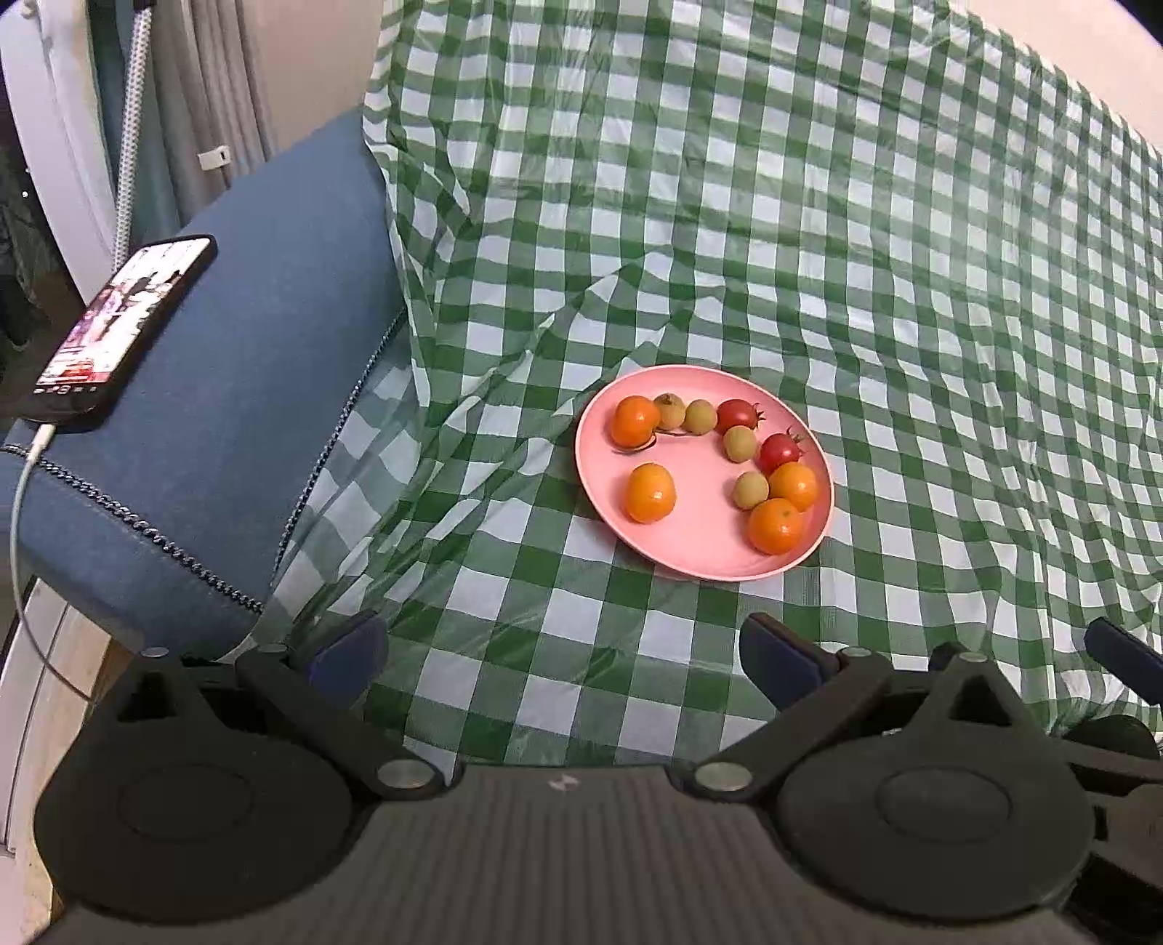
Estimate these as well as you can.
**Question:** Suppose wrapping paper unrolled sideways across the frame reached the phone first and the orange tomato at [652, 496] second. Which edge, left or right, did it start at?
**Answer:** left

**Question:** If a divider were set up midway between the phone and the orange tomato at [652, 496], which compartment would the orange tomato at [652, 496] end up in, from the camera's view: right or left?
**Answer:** right

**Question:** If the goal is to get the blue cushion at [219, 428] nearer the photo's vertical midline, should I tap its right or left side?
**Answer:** left

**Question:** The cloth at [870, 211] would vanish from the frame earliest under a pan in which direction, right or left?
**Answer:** left

